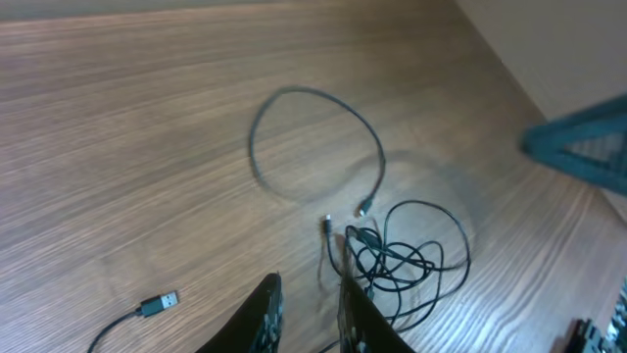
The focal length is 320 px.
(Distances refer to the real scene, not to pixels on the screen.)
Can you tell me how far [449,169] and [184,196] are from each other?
0.433m

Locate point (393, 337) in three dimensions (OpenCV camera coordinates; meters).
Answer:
(0.015, 0.030, 0.060)

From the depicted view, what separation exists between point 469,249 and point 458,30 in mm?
575

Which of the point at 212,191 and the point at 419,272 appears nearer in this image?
the point at 212,191

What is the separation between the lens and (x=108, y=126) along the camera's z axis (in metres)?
0.340

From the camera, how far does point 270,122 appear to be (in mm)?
434

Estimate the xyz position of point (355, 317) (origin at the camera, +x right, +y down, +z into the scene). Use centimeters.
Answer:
(0.9, 3.1, 7.1)

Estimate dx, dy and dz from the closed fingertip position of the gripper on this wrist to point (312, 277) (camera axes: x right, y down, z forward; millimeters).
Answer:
(-1, 83, 274)

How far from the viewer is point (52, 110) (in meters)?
0.323

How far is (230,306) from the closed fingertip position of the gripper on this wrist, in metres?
0.259

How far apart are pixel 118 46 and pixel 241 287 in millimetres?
323

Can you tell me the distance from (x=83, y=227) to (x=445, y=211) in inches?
18.75

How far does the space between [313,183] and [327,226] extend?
6.0cm

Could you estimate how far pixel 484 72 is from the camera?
759 mm

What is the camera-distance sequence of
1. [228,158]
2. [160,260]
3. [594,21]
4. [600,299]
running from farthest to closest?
[594,21] → [600,299] → [228,158] → [160,260]

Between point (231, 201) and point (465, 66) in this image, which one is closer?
point (231, 201)

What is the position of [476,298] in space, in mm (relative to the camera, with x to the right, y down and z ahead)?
(239, 178, 462)

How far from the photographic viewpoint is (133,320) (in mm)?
282

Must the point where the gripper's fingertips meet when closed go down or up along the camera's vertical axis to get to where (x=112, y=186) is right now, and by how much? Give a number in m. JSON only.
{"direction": "up", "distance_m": 0.024}

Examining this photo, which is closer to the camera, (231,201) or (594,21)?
(231,201)

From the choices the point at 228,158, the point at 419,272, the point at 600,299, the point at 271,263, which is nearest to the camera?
the point at 271,263

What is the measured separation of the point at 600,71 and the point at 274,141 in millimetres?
764

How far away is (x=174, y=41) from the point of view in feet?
1.377

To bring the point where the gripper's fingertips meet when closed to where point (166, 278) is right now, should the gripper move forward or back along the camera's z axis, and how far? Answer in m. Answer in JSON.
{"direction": "forward", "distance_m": 0.211}

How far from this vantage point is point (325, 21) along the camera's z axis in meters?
0.576

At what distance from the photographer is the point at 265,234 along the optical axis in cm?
36.6

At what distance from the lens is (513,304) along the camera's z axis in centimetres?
49.0
